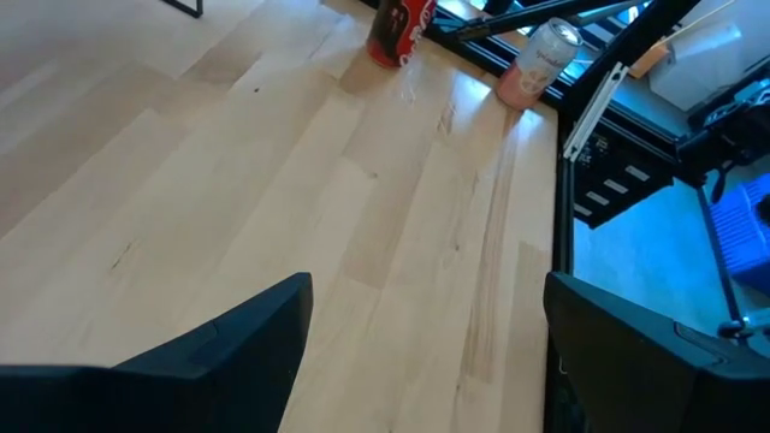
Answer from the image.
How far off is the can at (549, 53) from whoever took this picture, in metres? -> ~0.523 metres.
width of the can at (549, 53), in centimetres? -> ~5.9 centimetres.
